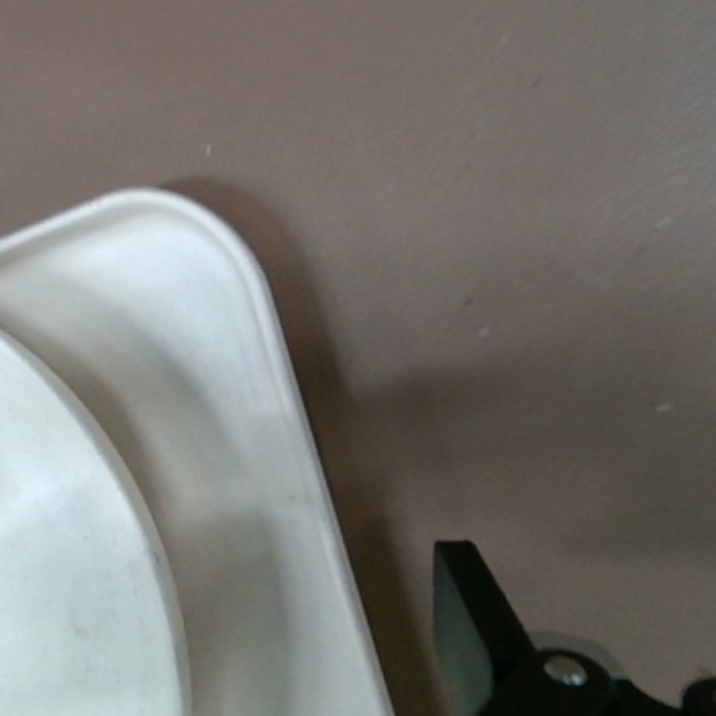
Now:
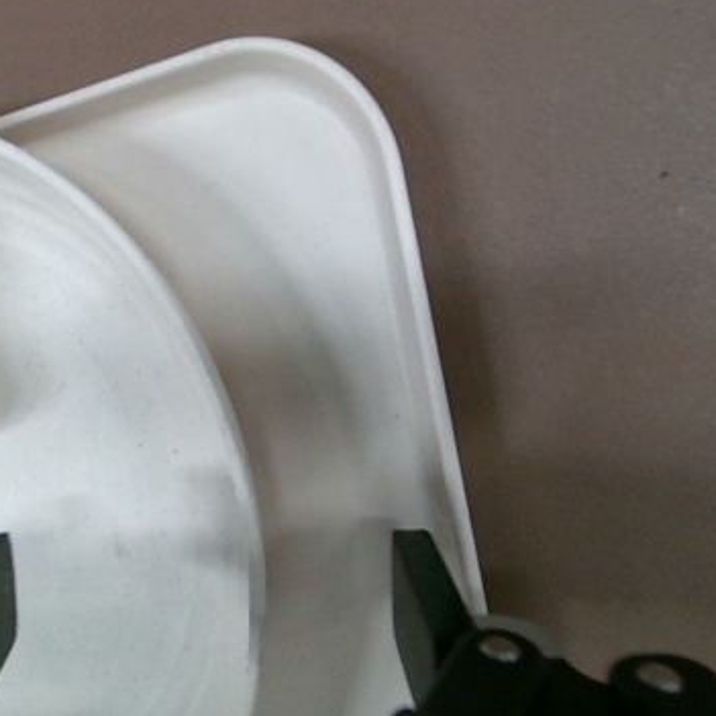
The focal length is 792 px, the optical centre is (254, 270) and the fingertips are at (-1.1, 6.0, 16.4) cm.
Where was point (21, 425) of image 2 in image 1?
out of view
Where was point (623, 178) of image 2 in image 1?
[438, 304]
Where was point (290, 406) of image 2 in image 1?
[206, 496]
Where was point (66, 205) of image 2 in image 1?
out of view
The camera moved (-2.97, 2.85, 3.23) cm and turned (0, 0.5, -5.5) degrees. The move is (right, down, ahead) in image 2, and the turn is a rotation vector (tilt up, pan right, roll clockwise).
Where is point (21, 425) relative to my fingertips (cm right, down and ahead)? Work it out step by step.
Match in image 1: out of view, so can't triangulate
Estimated depth ≈ 20.1 cm
Right of the camera = (x - centre x) · depth / focal length = (21 - 254) · 20.1 / 792 = -5.9 cm
Down from the camera = (y - centre y) · depth / focal length = (425 - 270) · 20.1 / 792 = 3.9 cm
Offset = (right, down, depth) - fingertips = (-5.9, 3.9, 20.1) - (-1.1, 6.0, 16.4) = (-4.8, -2.1, 3.7) cm
Between the fingers? no
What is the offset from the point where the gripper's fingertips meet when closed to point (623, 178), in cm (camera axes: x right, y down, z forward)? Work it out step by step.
Match in image 1: (438, 304)
Lens distortion: small
Without the rotation = (438, 304) rotated by (0, -0.5, 5.5) degrees = (427, 321)
Disparity in x = 427 - 623 = -196 px
Pixels from centre = 427 - 254 = 173 px
Depth = (focal length · move right - pixels from centre · move ahead) / disparity = (792 · (-2.97) - 173 · 3.23) / (-196) = (-2352.24 - 558.79) / (-196) = -2911.03 / (-196) = 14.9 cm
Right of the camera = (x - centre x) · depth / focal length = (623 - 254) · 14.9 / 792 = 6.9 cm
Down from the camera = (y - centre y) · depth / focal length = (178 - 270) · 14.9 / 792 = -1.7 cm
Offset = (right, down, depth) - fingertips = (6.9, -1.7, 14.9) - (-1.1, 6.0, 16.4) = (8.0, -7.7, -1.5) cm
Between the fingers? no
